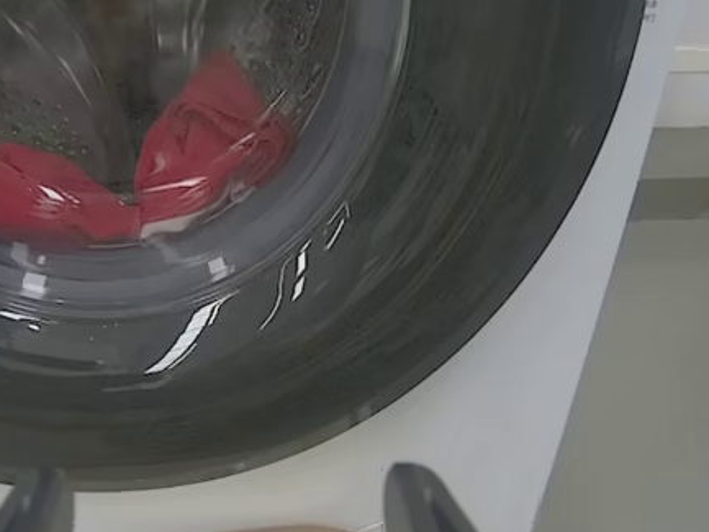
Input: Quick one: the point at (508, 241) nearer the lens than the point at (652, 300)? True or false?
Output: True
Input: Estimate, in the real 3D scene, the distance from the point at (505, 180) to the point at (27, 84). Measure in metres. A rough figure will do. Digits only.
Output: 0.27
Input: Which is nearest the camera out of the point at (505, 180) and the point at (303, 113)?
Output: point at (505, 180)
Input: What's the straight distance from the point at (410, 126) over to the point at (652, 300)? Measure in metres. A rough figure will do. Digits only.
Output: 0.80
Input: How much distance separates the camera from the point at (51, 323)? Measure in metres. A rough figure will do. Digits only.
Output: 0.42
